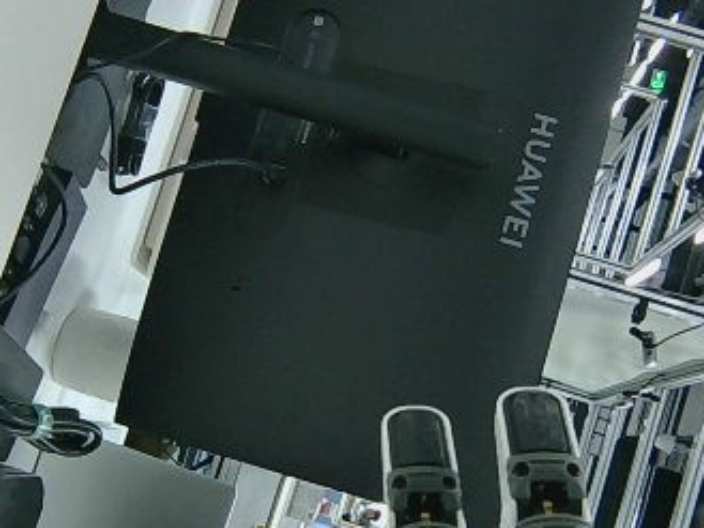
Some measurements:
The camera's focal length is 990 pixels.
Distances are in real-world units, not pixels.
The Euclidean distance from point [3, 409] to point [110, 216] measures 320mm.
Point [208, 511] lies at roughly 860mm from the camera.
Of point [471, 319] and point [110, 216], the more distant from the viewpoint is point [110, 216].
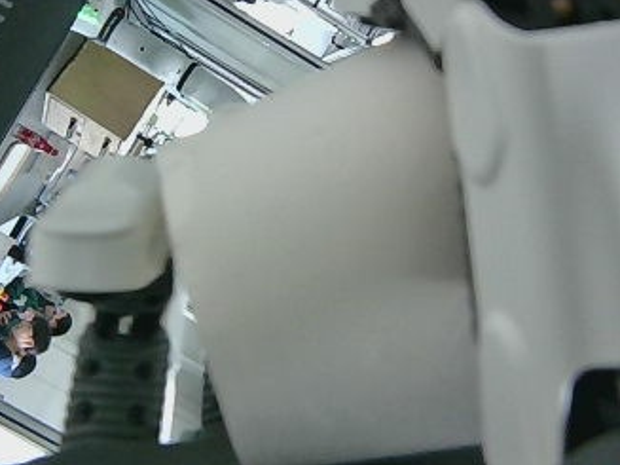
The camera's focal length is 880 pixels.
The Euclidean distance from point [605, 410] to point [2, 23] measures 615mm.
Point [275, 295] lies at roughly 107mm from the camera.
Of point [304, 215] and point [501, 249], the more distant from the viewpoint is point [304, 215].
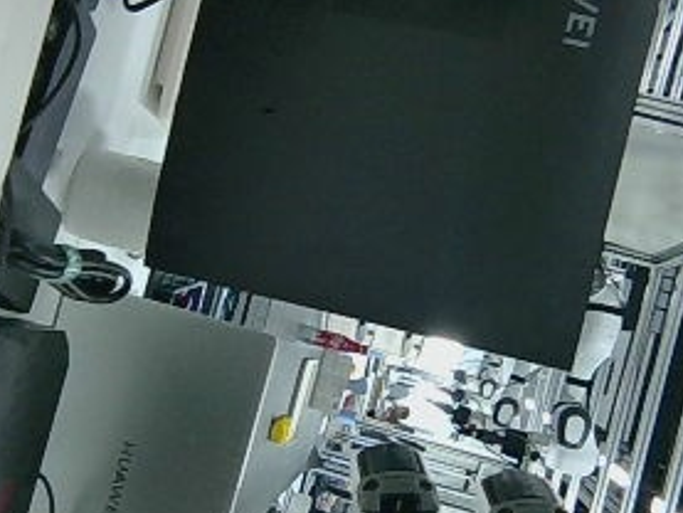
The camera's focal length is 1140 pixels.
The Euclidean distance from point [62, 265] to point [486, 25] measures 329mm.
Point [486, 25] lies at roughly 791mm from the camera.
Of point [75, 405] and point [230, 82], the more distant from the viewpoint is point [75, 405].
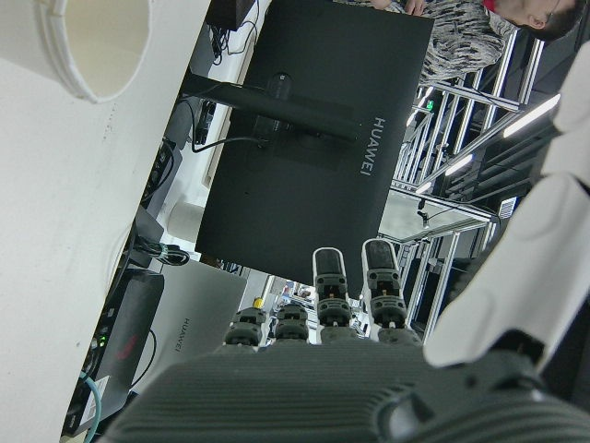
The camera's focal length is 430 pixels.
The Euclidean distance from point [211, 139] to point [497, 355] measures 991mm.
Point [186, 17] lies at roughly 554mm from the camera.
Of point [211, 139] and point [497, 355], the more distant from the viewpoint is point [211, 139].
